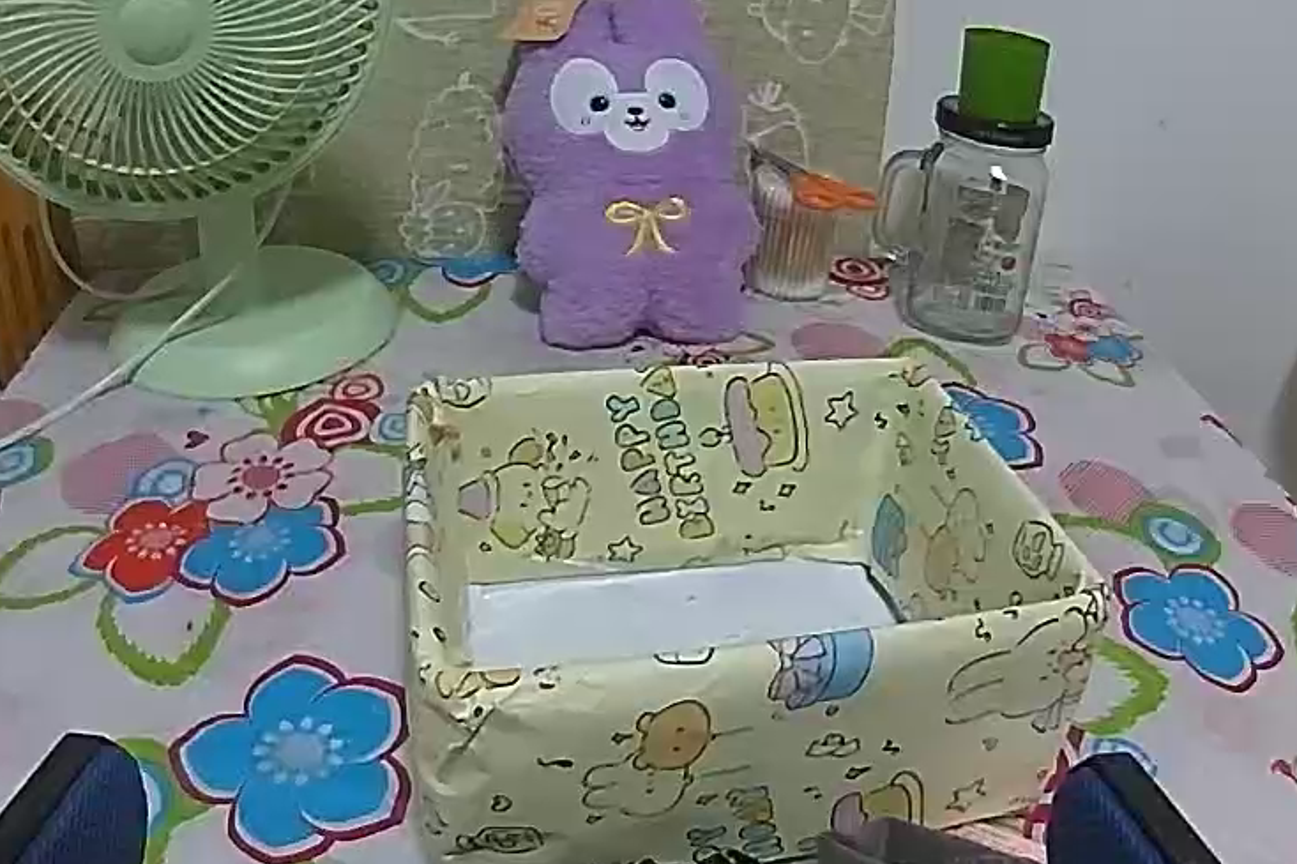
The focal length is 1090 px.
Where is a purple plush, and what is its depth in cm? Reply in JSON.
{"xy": [622, 119], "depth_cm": 59.8}
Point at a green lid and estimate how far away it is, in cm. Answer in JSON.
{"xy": [1004, 71], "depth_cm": 56.7}
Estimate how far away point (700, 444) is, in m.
0.406
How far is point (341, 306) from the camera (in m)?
0.622
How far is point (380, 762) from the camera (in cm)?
35.8
